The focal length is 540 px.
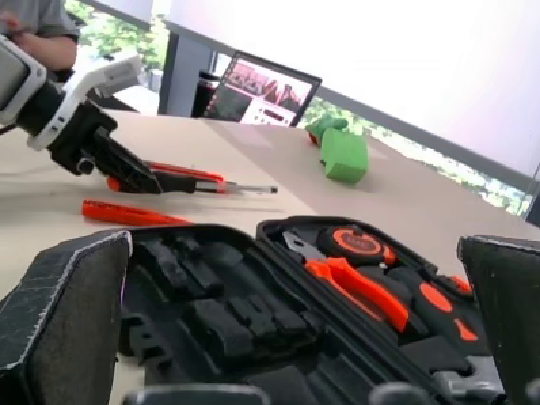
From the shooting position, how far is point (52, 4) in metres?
1.044

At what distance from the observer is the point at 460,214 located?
796 millimetres

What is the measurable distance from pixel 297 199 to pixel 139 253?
0.946 ft

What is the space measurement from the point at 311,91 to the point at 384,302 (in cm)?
74.3

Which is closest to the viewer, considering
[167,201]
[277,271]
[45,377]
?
[45,377]

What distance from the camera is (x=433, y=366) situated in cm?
34.0

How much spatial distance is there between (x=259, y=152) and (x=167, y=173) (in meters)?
0.263

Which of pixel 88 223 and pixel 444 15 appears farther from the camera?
pixel 444 15

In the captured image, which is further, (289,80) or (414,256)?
(289,80)

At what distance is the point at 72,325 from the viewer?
0.225ft

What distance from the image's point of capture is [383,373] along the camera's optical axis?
12.51 inches

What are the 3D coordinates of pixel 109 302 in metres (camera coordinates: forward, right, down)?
(0.089, -0.027, 0.017)

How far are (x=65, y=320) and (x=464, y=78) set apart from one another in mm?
992

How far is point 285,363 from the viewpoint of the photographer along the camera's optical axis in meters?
0.321

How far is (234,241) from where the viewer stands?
0.435m

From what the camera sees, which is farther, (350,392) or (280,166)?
(280,166)

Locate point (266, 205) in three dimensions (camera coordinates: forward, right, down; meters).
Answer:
(0.589, -0.004, 0.004)

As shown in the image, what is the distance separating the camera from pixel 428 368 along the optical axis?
0.336m

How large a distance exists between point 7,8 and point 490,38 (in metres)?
0.867

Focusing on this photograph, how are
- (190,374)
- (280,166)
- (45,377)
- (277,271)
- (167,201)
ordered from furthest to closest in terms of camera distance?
(280,166) > (167,201) > (277,271) > (190,374) > (45,377)

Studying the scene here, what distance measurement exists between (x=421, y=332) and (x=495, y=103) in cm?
66.3

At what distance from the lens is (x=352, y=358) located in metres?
0.333

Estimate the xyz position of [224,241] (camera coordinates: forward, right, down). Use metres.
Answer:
(0.434, -0.037, 0.031)
